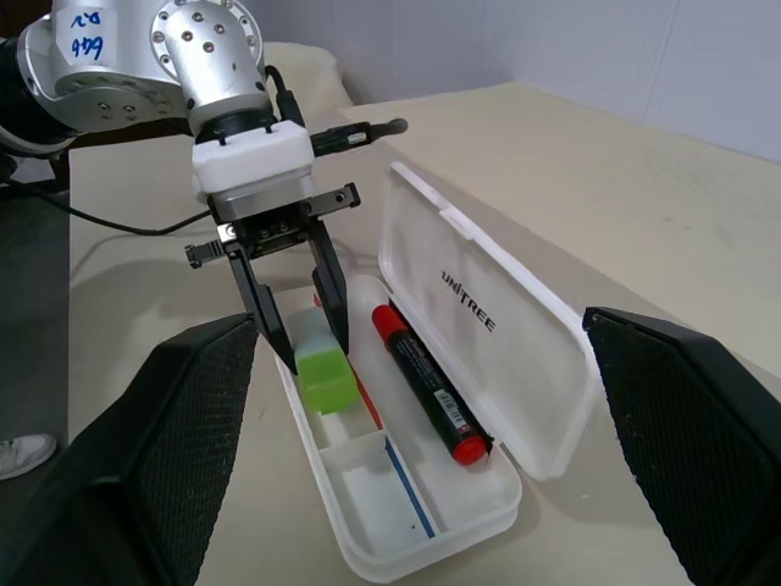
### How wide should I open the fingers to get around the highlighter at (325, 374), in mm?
28 mm.

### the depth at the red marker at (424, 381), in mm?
261 mm.

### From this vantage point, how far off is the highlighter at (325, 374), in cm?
25.8 cm.

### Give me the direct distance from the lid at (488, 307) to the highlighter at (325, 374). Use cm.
9.3 cm.

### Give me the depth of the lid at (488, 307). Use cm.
24.5 cm.

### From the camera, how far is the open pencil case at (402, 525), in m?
0.216 m.

